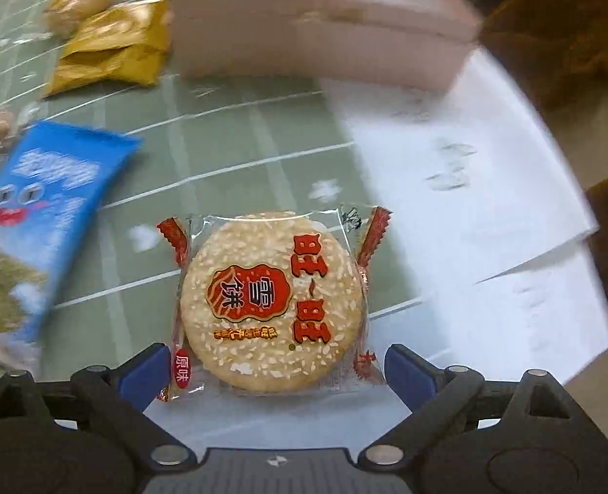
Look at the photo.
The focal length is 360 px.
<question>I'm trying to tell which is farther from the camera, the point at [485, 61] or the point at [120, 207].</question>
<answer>The point at [485, 61].</answer>
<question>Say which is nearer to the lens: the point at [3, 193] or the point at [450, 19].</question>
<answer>The point at [3, 193].</answer>
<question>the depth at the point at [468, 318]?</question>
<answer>About 18.0 centimetres.</answer>
